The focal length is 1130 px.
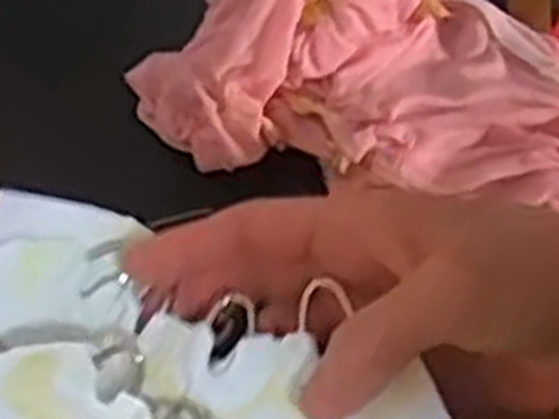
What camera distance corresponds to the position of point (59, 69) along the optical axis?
0.50 meters

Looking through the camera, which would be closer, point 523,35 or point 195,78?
point 195,78

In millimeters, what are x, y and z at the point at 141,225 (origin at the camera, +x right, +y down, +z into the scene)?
(-49, 6, 412)

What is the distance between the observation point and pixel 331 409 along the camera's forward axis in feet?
1.07

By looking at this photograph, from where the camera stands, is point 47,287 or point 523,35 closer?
point 47,287

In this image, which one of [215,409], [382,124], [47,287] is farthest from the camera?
[382,124]

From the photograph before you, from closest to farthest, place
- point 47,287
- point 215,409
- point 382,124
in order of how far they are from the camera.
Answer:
point 215,409, point 47,287, point 382,124

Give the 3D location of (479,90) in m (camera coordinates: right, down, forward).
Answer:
(0.082, -0.049, 0.465)

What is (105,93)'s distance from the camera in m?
0.49

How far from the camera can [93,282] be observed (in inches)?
15.94

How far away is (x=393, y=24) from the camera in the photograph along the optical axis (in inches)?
18.24

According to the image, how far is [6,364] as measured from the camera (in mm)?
363

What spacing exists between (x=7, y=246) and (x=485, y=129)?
0.621 ft

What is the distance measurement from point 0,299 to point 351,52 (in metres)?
0.17

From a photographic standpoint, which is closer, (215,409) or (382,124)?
(215,409)

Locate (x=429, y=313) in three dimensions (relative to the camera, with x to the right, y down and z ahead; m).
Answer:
(0.041, 0.029, 0.309)

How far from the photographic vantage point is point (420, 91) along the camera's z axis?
455mm

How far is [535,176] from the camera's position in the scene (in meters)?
0.45

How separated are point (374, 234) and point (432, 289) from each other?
0.115ft

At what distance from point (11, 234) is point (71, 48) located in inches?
4.69

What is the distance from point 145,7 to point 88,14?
0.087 feet

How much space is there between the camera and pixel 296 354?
0.35m

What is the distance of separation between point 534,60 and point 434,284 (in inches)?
8.09
